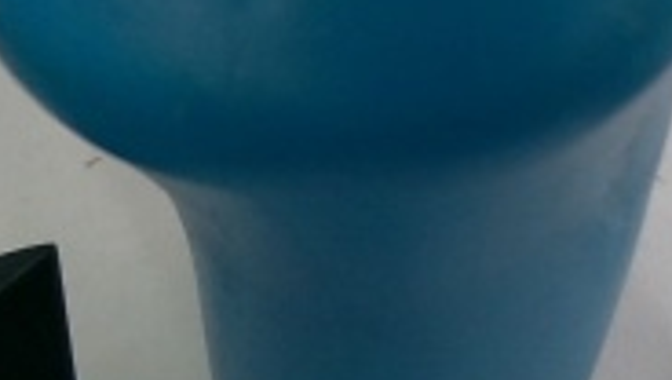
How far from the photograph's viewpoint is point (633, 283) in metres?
0.189

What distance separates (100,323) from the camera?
196mm

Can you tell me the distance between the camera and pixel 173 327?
194mm

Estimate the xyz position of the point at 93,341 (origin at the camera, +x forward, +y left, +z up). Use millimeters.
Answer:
(193, 58, -37)

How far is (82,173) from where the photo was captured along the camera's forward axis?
0.229 m

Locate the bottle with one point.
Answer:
(414, 242)

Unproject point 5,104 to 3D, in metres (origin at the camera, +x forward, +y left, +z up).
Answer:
(0.250, 0.101, 0.026)

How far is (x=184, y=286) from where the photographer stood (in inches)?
7.91

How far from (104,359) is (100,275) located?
2.5cm

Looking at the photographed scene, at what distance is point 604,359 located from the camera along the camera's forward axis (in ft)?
0.580

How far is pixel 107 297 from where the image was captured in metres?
0.201

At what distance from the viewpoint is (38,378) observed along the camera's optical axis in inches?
3.47
